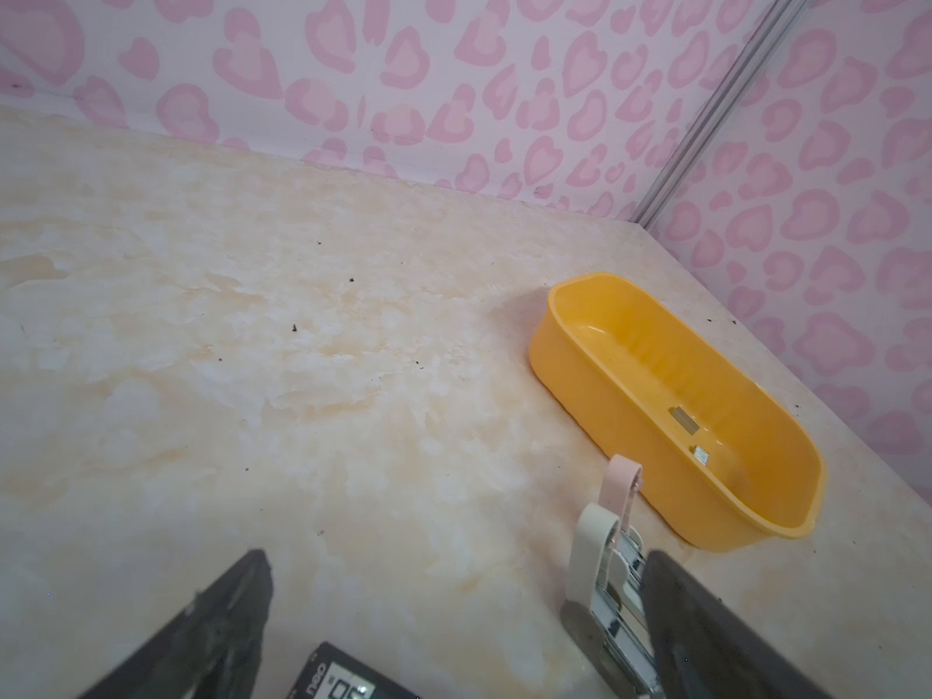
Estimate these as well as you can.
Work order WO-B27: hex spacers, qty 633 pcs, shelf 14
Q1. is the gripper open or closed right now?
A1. Open

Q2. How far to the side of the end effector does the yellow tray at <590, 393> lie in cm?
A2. About 11.6 cm right.

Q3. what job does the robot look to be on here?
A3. Unclear, maybe tabletop pick and place

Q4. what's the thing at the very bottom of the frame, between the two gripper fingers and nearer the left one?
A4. It's a black object with light lettering on it, only partly in view.

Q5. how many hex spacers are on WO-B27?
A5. WO-B27 lists 633 pcs of hex spacers.

